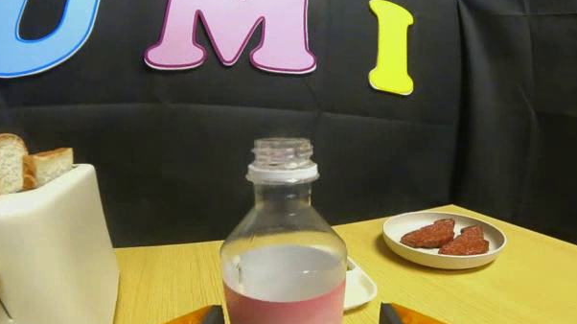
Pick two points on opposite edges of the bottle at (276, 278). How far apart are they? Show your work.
True size ~ 5.5 cm
Endpoints: (222, 278), (345, 278)
Size in pixels = 345 - 222 = 123 px
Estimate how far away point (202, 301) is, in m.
0.299
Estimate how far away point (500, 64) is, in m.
0.866
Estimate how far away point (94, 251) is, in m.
0.241
